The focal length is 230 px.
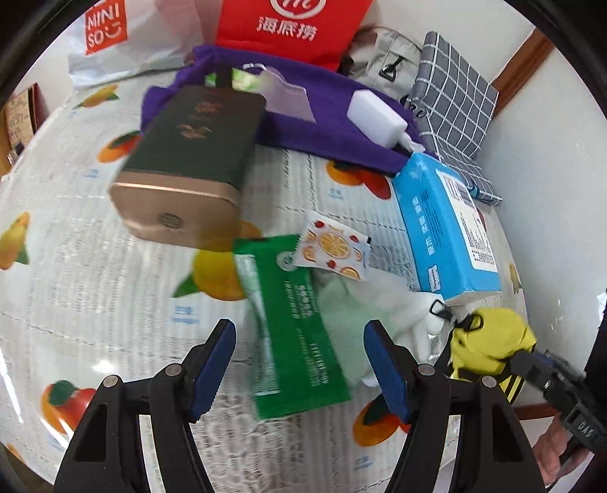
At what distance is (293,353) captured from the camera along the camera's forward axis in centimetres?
12.9

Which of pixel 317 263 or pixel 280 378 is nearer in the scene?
pixel 280 378

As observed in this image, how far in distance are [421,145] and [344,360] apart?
0.296 metres

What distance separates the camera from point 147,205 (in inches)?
4.22

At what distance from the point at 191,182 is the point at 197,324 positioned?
8.6 centimetres

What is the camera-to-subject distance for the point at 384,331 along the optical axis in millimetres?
99

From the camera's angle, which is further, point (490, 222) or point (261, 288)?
point (490, 222)

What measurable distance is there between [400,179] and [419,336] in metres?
0.173

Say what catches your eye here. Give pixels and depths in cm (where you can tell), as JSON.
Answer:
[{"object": "orange-print sachet", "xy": [334, 247], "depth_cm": 18.0}, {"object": "red bag", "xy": [288, 27]}, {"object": "blue tissue pack", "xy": [448, 227], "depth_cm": 17.4}, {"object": "white plastic bag", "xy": [113, 38]}, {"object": "purple cloth", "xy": [326, 117], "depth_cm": 26.6}, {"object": "green packet", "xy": [299, 341], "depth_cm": 13.4}]

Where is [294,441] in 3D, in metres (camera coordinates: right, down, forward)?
(-0.004, 0.119, 0.124)

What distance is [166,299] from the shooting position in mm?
134

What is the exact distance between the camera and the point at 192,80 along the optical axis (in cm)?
18.9

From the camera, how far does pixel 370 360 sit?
101mm

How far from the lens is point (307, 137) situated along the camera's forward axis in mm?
205

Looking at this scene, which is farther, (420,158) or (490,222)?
(490,222)

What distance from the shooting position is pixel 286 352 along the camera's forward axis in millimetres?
128

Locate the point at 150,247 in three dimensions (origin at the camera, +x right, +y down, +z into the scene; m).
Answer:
(-0.107, -0.011, 0.143)
